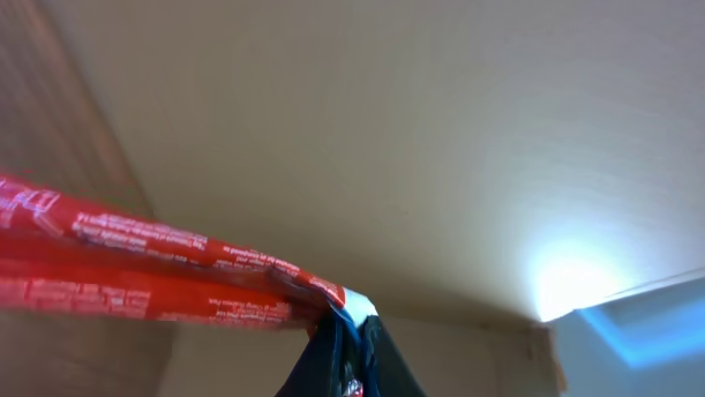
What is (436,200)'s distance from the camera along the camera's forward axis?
390 millimetres

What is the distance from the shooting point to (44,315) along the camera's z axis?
0.296m

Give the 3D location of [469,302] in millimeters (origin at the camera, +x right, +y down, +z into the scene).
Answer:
(208, 186, 669)

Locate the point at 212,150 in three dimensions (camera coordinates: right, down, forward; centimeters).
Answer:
(-13.1, -4.5, 34.9)

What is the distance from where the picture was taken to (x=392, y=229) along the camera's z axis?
1.487 ft

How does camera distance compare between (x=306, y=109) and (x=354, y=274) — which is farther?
(x=354, y=274)

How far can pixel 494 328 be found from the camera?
2.628 ft

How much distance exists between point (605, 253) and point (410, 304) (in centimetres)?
33.8

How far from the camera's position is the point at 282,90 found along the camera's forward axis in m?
0.277

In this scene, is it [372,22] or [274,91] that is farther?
[274,91]

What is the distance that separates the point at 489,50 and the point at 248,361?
0.634 metres

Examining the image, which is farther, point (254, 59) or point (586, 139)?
point (586, 139)

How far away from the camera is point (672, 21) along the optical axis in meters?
0.208

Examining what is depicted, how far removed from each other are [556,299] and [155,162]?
63.0 centimetres

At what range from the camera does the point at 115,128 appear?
13.15 inches

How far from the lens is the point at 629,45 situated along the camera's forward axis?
0.732ft

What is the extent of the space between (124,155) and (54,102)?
4.42 inches
